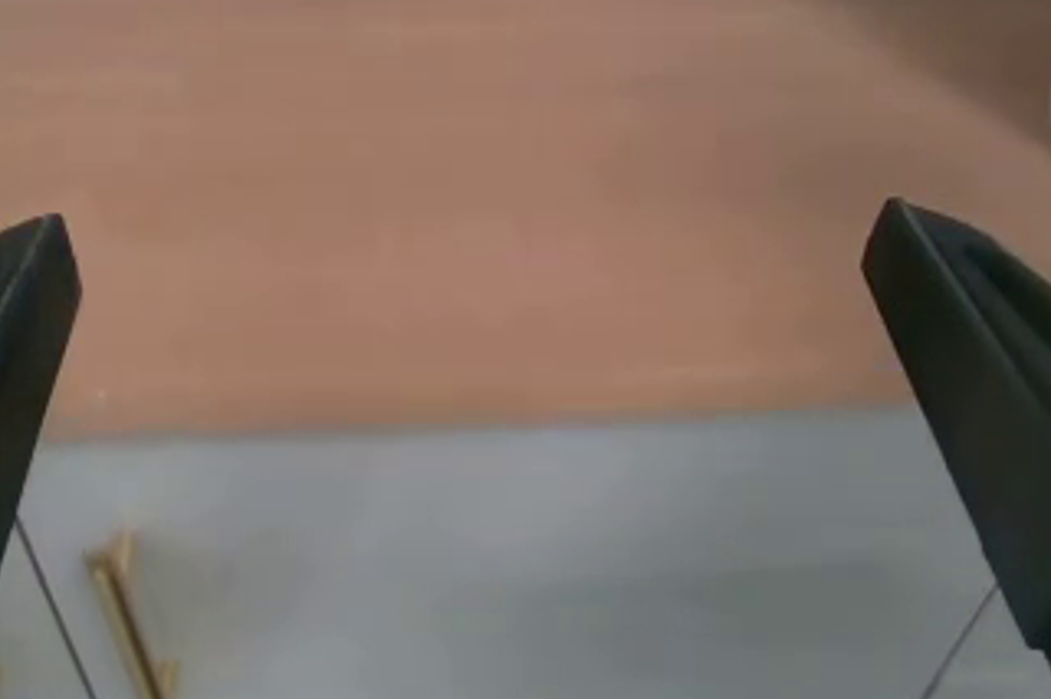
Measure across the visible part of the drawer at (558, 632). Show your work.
Actual size ~ 34.5 cm
Opposite edges: (79, 653), (972, 614)
Apparent size = sqrt((972 - 79)**2 + (653 - 614)**2) = 894 px
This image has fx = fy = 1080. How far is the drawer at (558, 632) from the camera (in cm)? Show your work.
Distance = focal length * actual size / apparent size = 1080 * 34.5 / 894 = 41.7 cm
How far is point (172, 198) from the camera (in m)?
0.377
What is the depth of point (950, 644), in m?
0.439
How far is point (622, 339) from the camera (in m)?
0.322
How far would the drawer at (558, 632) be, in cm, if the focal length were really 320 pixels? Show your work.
Distance = focal length * actual size / apparent size = 320 * 34.5 / 894 = 12.3 cm
